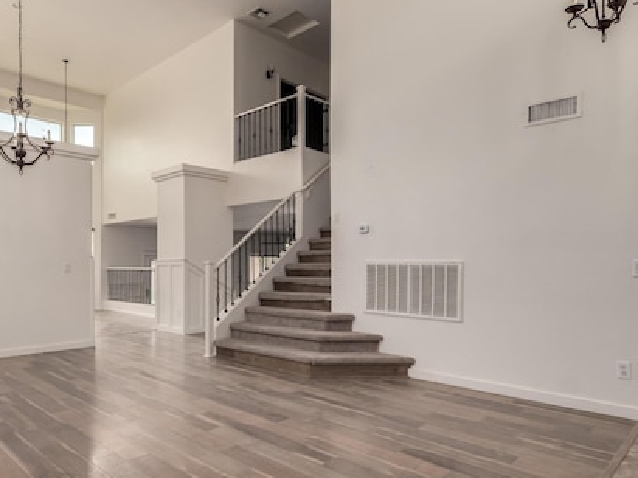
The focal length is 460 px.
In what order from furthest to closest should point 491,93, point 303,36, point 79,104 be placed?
point 79,104 → point 303,36 → point 491,93

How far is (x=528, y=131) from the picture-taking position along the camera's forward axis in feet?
14.0

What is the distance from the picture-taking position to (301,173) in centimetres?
722

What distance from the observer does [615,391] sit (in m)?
3.79

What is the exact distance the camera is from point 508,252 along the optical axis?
170 inches

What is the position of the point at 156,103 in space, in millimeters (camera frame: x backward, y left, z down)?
(-10222, 3704, -3059)

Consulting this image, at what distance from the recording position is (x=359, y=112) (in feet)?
17.4

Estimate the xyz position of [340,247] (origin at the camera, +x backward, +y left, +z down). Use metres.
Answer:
(-5.41, -0.22, 0.11)

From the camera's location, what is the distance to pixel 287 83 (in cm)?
986

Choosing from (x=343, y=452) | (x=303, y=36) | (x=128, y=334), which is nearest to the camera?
(x=343, y=452)

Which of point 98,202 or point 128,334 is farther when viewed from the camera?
point 98,202

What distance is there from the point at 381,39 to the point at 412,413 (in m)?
3.78

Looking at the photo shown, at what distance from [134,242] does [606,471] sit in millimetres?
11270

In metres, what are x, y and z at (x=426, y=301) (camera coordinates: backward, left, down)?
(-4.75, -1.03, 0.63)

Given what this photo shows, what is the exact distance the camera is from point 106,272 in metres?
11.2

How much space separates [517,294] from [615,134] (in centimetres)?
141

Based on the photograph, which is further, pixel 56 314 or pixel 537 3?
pixel 56 314

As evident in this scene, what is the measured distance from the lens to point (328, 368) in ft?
15.4

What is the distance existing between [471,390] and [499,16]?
3.34 metres

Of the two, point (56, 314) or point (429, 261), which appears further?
point (56, 314)

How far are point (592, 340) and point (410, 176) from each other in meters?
2.12

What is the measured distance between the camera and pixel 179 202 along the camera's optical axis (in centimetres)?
771

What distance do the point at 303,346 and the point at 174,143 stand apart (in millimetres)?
6355
